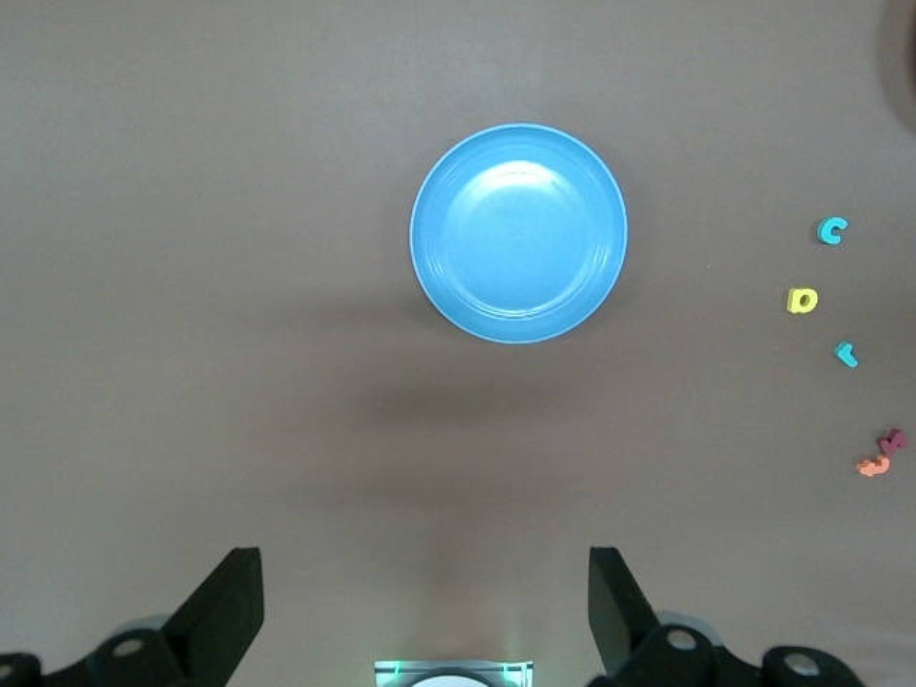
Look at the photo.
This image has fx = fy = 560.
From the image, the width of the blue plate is estimated at 19.5 cm.
